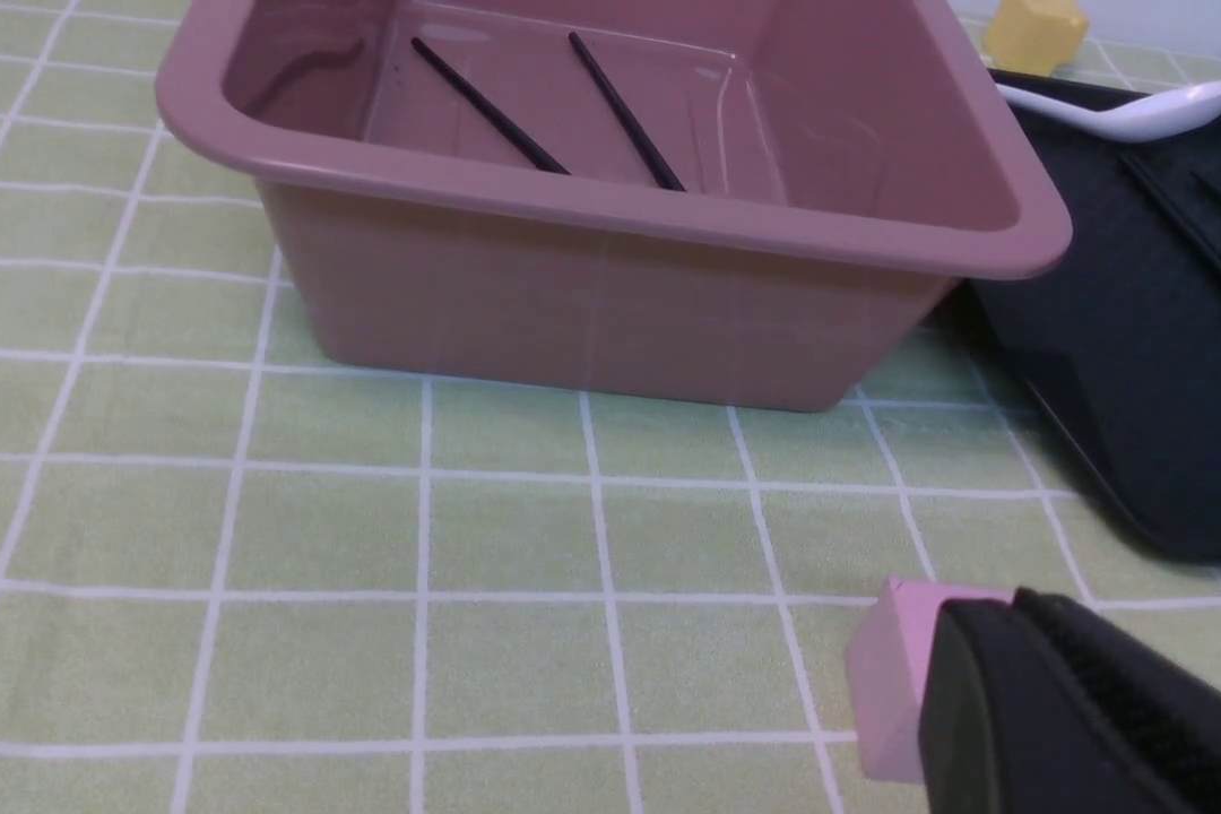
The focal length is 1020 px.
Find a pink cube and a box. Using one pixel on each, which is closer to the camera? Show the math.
Pink cube: pixel (890, 680), depth ≈ 23.6 cm
Box: pixel (608, 294), depth ≈ 26.3 cm
Comparison: 23.6 < 26.3
Answer: pink cube
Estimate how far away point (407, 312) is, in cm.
27.2
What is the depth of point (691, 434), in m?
0.308
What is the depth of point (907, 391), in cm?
34.3
